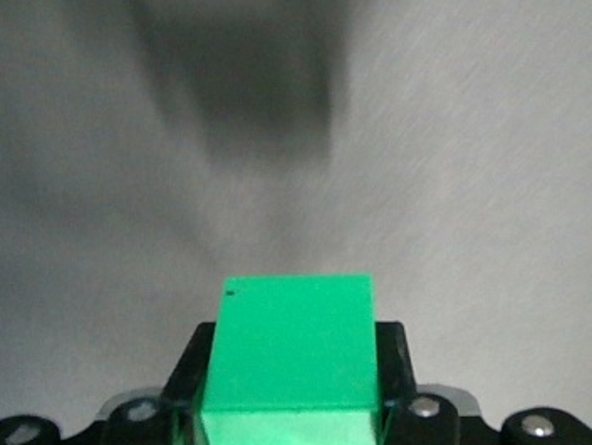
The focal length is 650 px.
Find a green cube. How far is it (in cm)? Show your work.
Position in the image: (290, 398)
Opposite edges: (207, 387), (378, 387)
Size in the image = 378 - 207 = 171 px
Physical size ≈ 3.3 cm
Distance = focal length * physical size / size in the image = 650 * 3.3 / 171 = 12.5 cm
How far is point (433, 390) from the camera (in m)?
0.137
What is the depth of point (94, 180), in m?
0.190
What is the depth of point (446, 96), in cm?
17.4
